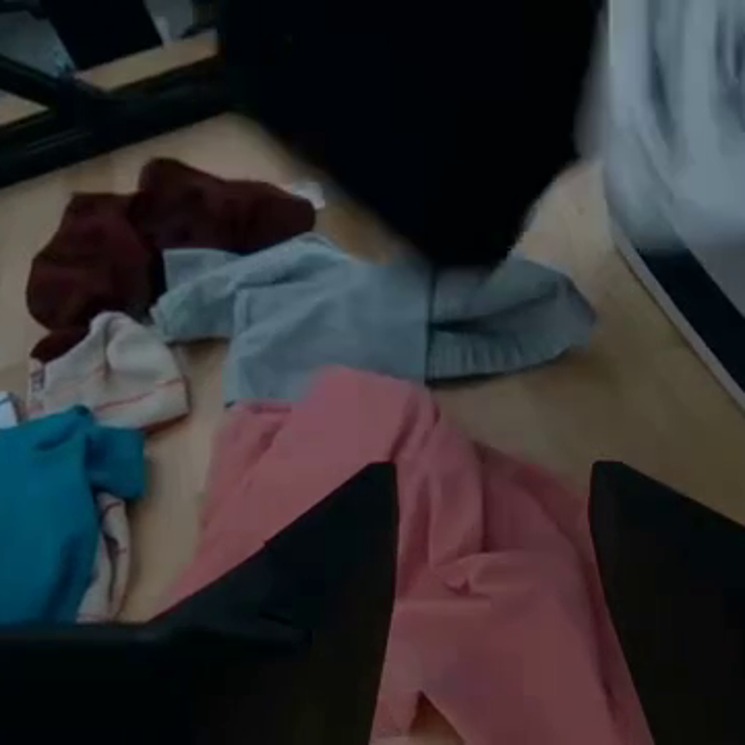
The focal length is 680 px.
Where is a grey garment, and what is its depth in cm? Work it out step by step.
Location: (311, 309)
Edge pixels: (160, 332), (573, 285)
Size in the image = √((573 - 160)² + (332 - 285)²) = 416 px
True size ≈ 22.8 cm
Depth = focal length × true size / size in the image = 680 × 22.8 / 416 = 37.3 cm
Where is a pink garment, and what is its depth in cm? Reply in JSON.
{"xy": [503, 648], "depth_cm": 23.7}
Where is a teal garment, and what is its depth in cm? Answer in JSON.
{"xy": [13, 505], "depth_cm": 30.5}
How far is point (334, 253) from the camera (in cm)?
38.6
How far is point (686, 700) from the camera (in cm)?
7.6
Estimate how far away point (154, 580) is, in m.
0.31
